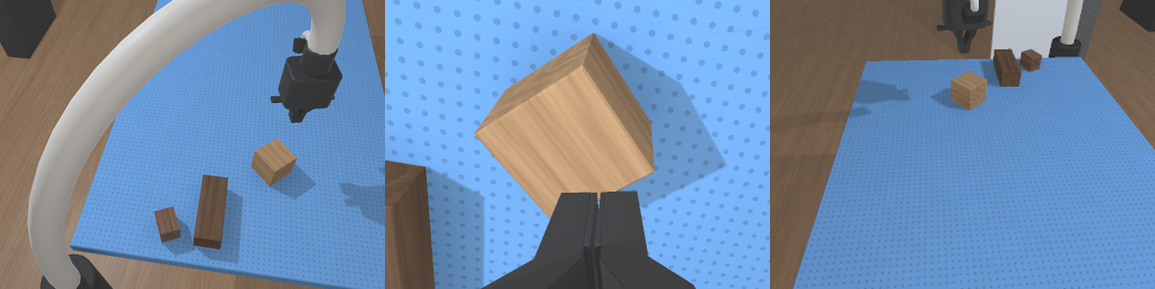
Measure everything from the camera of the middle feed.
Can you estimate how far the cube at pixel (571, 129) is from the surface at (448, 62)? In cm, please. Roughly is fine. 9 cm
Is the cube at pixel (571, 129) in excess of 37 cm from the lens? No
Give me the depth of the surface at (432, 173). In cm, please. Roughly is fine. 28 cm
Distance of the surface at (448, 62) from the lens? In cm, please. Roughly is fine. 24 cm
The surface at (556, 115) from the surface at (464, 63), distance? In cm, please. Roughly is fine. 8 cm
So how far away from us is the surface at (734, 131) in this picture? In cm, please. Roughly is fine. 24 cm
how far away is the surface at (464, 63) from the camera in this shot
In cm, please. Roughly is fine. 24 cm
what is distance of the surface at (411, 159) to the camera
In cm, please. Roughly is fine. 28 cm
